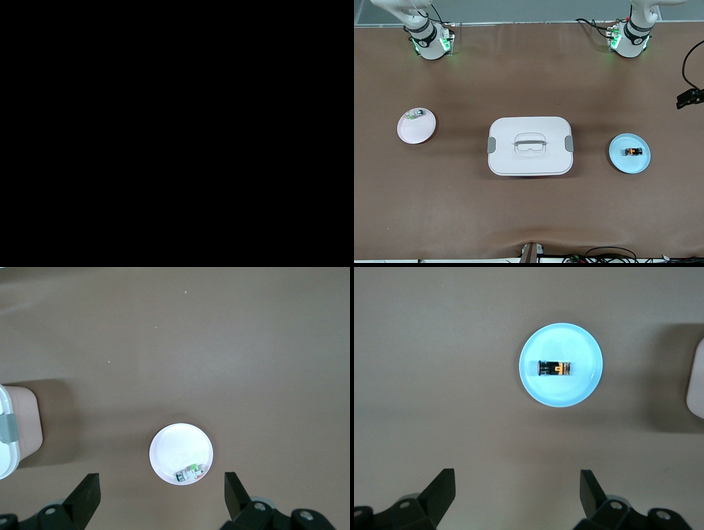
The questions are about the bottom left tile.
Do you know how wide the white plate near (172, 450) is, in cm? Format: JSON
=> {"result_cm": 18.5}
Could you estimate how far the white plate near (172, 450) is from the camera, in cm? Format: JSON
=> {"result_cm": 62.2}
